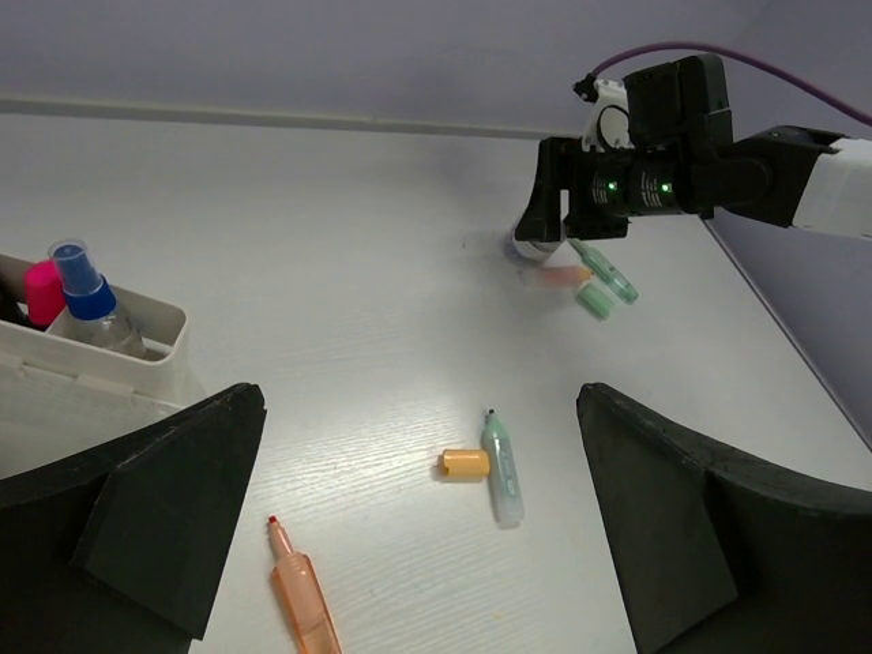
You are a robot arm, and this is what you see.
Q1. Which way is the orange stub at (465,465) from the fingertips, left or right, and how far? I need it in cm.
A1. About 2.8 cm to the right.

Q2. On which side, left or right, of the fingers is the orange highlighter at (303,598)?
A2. For the orange highlighter at (303,598), it's left.

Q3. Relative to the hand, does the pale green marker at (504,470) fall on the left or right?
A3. Hmm, right.

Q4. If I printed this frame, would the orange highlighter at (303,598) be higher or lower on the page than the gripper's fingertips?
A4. The orange highlighter at (303,598) is lower in the frame.

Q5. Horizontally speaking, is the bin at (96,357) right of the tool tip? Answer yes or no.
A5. No.

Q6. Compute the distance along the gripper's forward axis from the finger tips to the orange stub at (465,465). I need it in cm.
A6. Around 11.7 cm to go.

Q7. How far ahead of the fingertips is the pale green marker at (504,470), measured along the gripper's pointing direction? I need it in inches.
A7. The pale green marker at (504,470): 4.7 in.

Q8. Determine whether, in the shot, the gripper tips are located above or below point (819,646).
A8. The gripper tips appear above point (819,646) in the shot.

